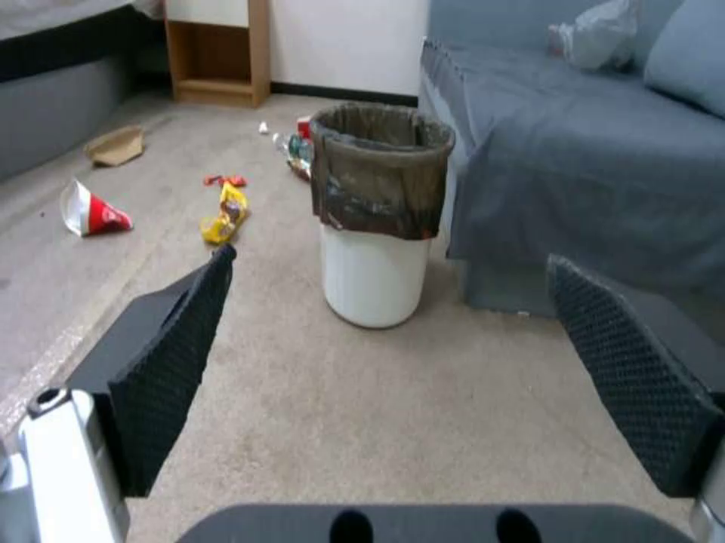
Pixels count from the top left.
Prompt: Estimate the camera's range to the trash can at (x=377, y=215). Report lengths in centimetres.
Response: 56.6 centimetres.

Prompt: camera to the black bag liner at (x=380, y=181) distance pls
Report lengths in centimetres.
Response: 55.1 centimetres.

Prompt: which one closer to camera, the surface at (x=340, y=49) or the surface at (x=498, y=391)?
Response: The surface at (x=498, y=391).

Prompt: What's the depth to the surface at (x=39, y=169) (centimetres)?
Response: 104.7 centimetres.

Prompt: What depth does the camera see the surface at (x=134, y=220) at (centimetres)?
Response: 88.7 centimetres.

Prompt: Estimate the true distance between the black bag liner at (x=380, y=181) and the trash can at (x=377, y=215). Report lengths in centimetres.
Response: 3.9 centimetres.

